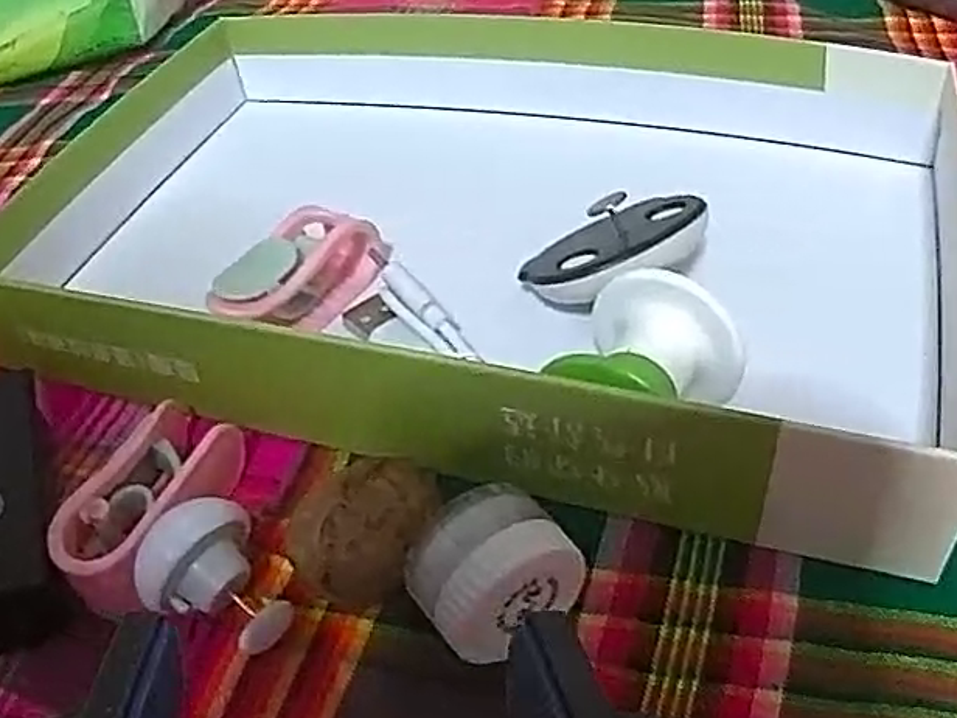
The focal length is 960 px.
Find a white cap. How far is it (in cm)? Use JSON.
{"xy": [493, 560], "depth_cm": 15.0}
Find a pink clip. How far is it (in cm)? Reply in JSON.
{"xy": [95, 538], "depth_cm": 19.4}
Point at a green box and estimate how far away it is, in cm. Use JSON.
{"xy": [466, 131], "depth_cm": 29.2}
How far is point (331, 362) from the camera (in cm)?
18.7
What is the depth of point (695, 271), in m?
0.226
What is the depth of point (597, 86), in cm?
27.2
